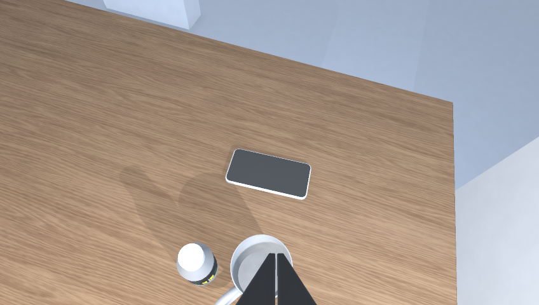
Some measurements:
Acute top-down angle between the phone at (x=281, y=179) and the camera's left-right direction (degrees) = 13
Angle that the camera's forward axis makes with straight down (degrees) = 31
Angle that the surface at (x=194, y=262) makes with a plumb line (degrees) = 90
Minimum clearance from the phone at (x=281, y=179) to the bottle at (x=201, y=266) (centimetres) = 12
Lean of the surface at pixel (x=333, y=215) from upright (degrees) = 90
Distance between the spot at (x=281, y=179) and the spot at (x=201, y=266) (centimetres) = 20
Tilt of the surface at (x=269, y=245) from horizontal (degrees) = 86
